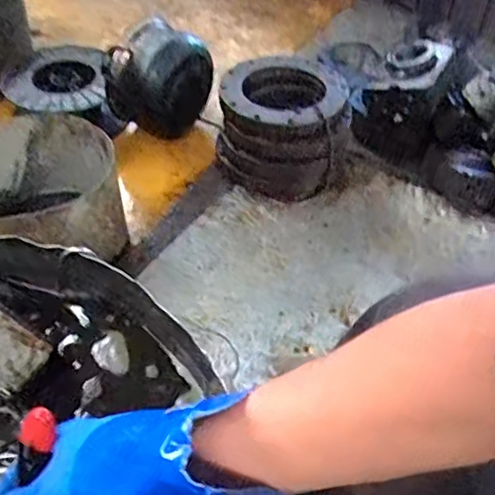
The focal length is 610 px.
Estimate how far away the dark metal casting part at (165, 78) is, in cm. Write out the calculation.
Opposite edges: (107, 51), (207, 101)
Physical size: about 24.4 cm
Size in pixels = sqrt((207 - 107)^2 + (101 - 51)^2) = 112 px
Depth = focal length * physical size / size in pixels = 610 * 24.4 / 112 = 132.9 cm
